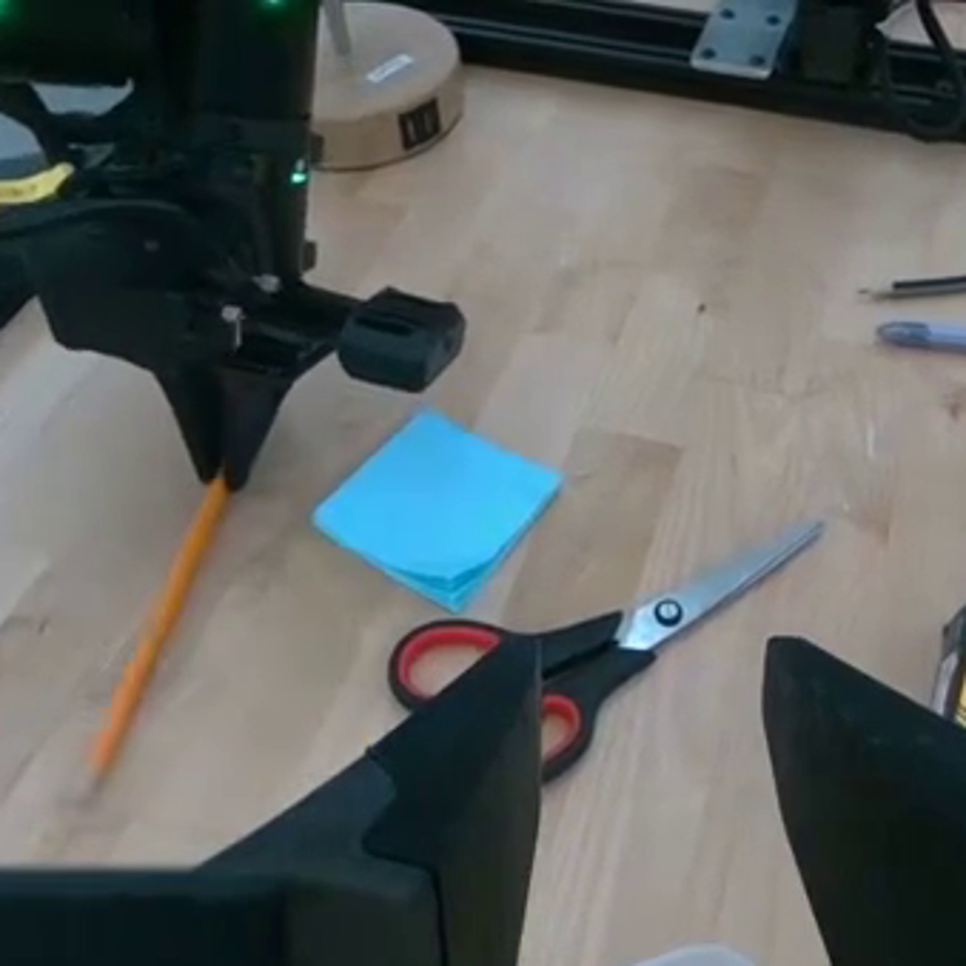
Where does the orange pencil at (172, 599) sit laterally compared with the fingertips?
[1] right: 17.0 centimetres
[2] left: 17.0 centimetres
-> 2
Tell me the along-axis distance from the gripper's tips to the light-blue notepad.
[1] 57.2 centimetres
[2] 123.1 centimetres
[3] 26.6 centimetres
[4] 264.9 centimetres
-> 3
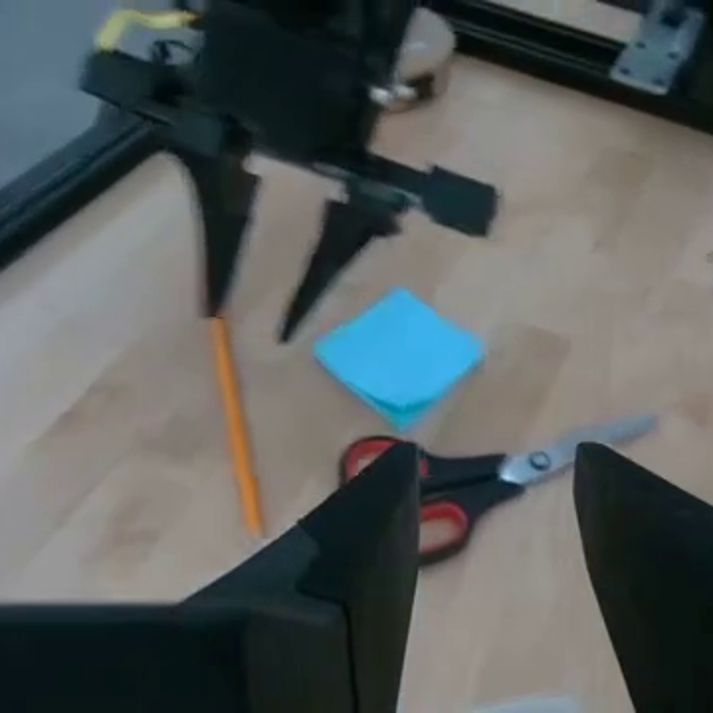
Where does the light-blue notepad sit laterally compared with the fingertips?
[1] right: 3.6 centimetres
[2] left: 3.6 centimetres
-> 2
Tell me the along-axis distance from the gripper's tips to the light-blue notepad.
[1] 40.4 centimetres
[2] 26.6 centimetres
-> 2
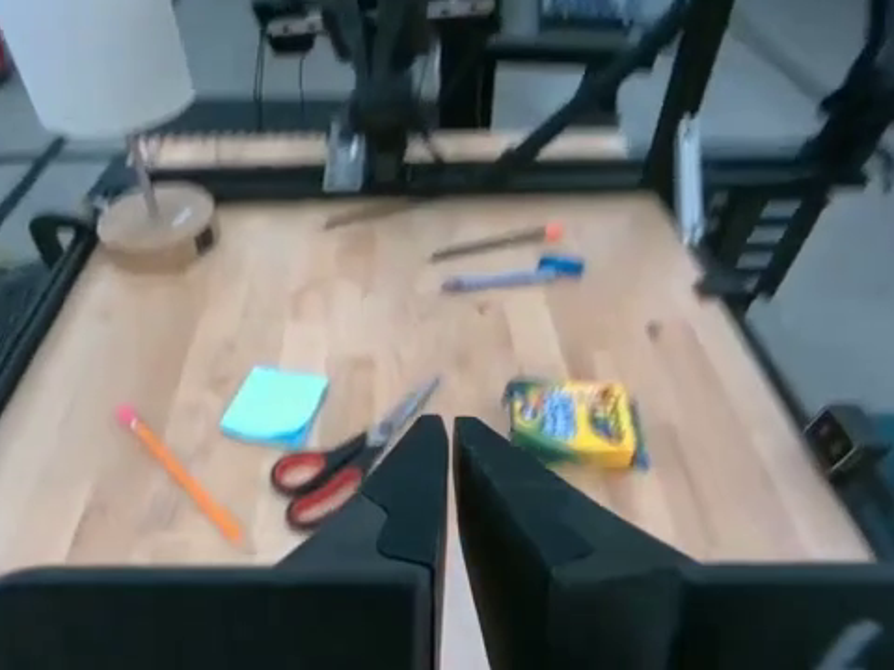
Where does the red-handled scissors sit laterally compared with the fingertips?
[1] left: 7.3 centimetres
[2] right: 7.3 centimetres
-> 1
Tell me the along-axis distance from the gripper's tips to the red-handled scissors.
[1] 32.8 centimetres
[2] 19.7 centimetres
-> 1
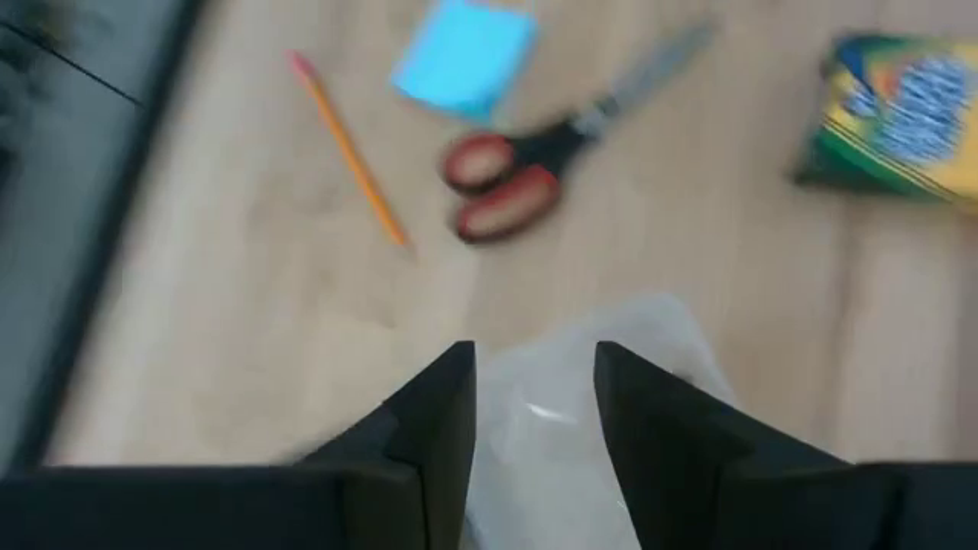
Where does the red-handled scissors sit laterally compared with the fingertips?
-> left: 0.6 centimetres
Tell me the along-axis distance from the gripper's tips to the orange pencil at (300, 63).
[1] 31.1 centimetres
[2] 60.8 centimetres
-> 1
